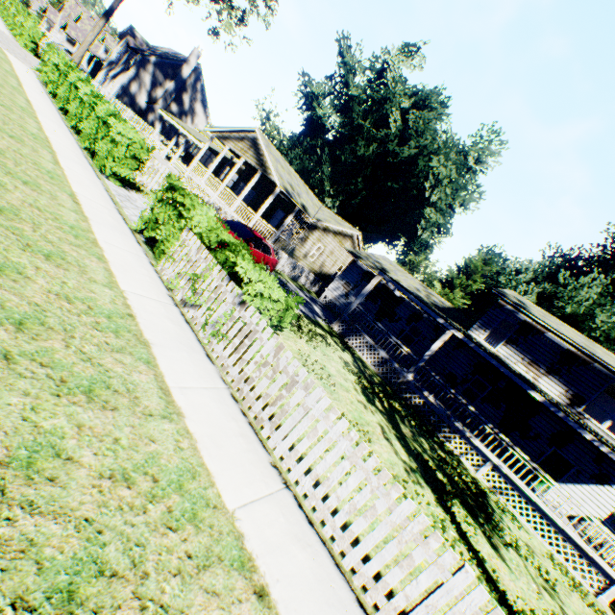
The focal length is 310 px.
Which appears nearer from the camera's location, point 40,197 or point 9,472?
point 9,472

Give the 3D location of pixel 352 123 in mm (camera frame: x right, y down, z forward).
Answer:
(7311, -30109, 50312)

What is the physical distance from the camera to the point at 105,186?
933 centimetres

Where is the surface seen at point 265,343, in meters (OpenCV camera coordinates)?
(-0.70, 0.61, 5.17)

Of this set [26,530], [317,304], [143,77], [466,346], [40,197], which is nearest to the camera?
[26,530]

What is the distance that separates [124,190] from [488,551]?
15269 millimetres

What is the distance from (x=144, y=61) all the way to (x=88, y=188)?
40.9 m

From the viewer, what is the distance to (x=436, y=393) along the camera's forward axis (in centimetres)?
1959

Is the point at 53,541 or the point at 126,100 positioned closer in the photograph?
the point at 53,541

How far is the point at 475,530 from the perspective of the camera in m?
8.05

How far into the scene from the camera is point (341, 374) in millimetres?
11406

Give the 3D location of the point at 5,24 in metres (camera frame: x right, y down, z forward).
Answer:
(-26.20, -24.53, 26.66)

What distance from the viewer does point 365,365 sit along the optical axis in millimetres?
16266

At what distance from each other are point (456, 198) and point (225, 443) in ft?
179

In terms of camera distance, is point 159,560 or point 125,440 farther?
point 125,440

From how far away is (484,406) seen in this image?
18203 mm

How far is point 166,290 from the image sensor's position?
6.51 meters

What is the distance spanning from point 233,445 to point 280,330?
8.86ft

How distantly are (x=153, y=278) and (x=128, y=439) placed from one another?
4.22m

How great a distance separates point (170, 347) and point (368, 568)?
4.02 m

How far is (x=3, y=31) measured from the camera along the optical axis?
22.1 meters

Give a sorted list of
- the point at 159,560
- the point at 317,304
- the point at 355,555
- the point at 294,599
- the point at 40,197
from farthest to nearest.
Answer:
the point at 317,304
the point at 40,197
the point at 355,555
the point at 294,599
the point at 159,560

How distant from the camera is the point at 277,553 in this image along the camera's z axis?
10.7 feet
